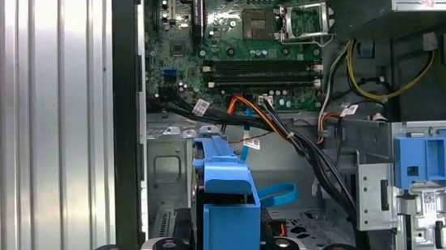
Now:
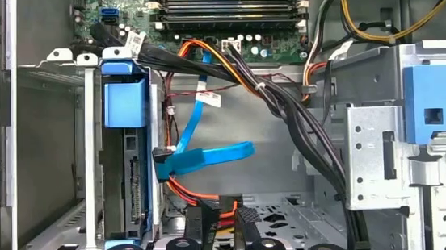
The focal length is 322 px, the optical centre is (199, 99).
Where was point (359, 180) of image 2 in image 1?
[365, 211]
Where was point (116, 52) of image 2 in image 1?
[208, 128]
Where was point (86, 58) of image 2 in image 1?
[188, 132]
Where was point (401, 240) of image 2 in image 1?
[391, 249]
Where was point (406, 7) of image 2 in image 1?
[396, 67]
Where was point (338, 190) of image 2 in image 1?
[349, 215]
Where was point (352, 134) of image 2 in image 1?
[361, 182]
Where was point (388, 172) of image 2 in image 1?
[383, 206]
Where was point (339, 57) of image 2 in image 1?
[348, 117]
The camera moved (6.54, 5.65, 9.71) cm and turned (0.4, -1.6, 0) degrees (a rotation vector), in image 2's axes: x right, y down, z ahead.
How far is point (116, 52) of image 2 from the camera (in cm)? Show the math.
In image 1: (208, 128)
Lens distortion: small
With the camera's turn undone = (208, 128) rotated by (-0.4, 1.6, 0) degrees = (217, 130)
Parallax in x = 217 − 116 = 101 px
Pixels from centre = 217 − 199 = 18 px
Depth = (focal length × move right − pixels from centre × move ahead) / parallax = (322 × 6.54 − 18 × 9.71) / 101 = (2105.88 − 174.78) / 101 = 1931.1 / 101 = 19.1 cm
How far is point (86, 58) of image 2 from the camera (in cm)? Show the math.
In image 1: (188, 132)
Lens distortion: small
With the camera's turn undone = (188, 132) rotated by (-0.4, 1.6, 0) degrees = (197, 134)
Parallax in x = 197 − 86 = 111 px
Pixels from centre = 197 − 199 = -2 px
Depth = (focal length × move right − pixels from centre × move ahead) / parallax = (322 × 6.54 − (-2) × 9.71) / 111 = (2105.88 − (-19.42)) / 111 = 2125.3 / 111 = 19.1 cm
